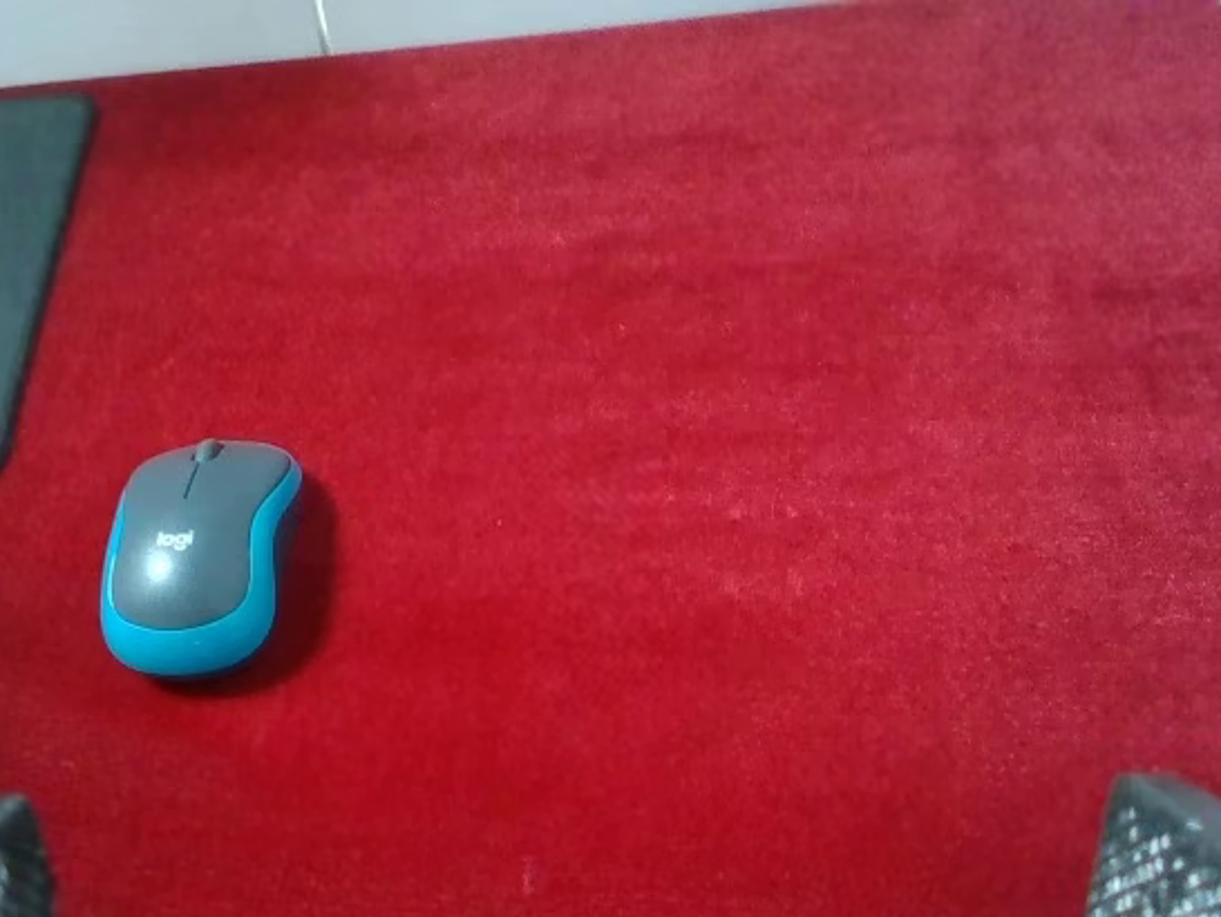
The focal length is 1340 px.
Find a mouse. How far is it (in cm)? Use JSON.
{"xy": [202, 513], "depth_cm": 42.5}
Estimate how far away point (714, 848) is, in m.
0.377
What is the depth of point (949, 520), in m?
0.438
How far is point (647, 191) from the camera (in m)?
0.556
